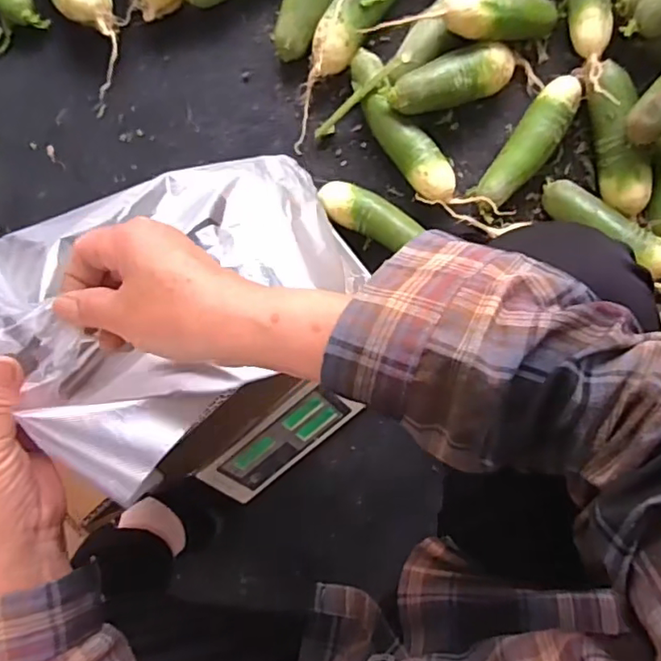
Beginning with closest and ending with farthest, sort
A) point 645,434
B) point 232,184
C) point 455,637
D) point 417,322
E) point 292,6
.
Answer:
point 645,434 → point 417,322 → point 455,637 → point 232,184 → point 292,6

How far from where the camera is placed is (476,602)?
37.5 centimetres

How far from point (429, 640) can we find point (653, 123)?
22.63 inches

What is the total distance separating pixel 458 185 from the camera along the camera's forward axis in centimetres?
74.5

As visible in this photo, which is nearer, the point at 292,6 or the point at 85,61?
the point at 292,6

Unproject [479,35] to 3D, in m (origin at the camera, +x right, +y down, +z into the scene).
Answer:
(0.172, -0.337, 0.679)

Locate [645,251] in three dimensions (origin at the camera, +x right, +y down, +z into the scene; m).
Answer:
(0.367, -0.090, 0.660)

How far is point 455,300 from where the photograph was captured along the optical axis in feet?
0.850

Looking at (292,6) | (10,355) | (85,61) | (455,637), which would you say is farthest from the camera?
(85,61)

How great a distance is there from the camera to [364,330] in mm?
267

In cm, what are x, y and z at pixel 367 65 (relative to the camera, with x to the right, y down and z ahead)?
(4.7, -32.7, 73.5)

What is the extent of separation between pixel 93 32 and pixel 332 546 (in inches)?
30.77

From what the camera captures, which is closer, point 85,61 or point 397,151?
point 397,151

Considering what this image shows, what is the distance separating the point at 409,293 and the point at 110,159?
68.5cm

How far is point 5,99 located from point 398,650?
0.884 meters

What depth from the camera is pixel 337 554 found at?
795 mm

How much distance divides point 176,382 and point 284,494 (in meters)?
0.491

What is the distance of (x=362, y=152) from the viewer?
2.557 feet

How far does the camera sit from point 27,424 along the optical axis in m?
0.303

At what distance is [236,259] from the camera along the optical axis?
0.410m

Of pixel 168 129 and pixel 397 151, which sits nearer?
pixel 397 151

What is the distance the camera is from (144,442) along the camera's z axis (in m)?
0.307

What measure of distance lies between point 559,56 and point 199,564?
2.710 ft
